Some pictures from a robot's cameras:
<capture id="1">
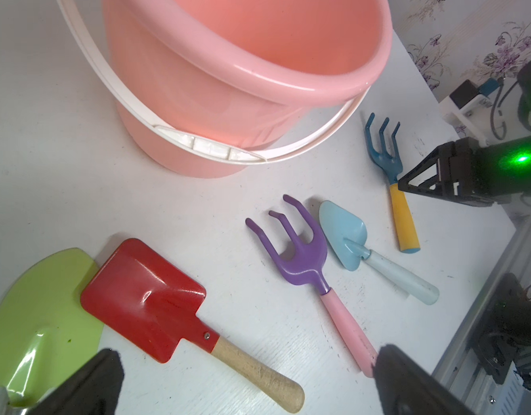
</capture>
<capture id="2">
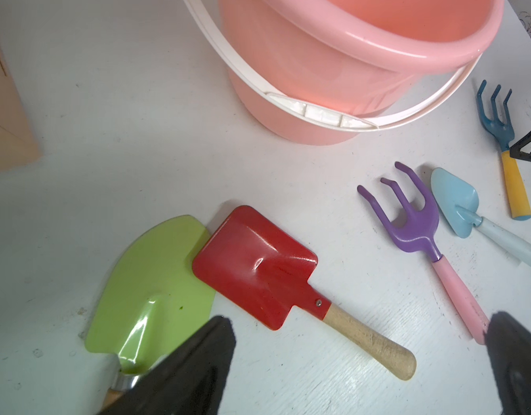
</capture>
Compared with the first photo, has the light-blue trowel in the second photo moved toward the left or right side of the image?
right
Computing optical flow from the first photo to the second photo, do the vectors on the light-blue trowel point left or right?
right
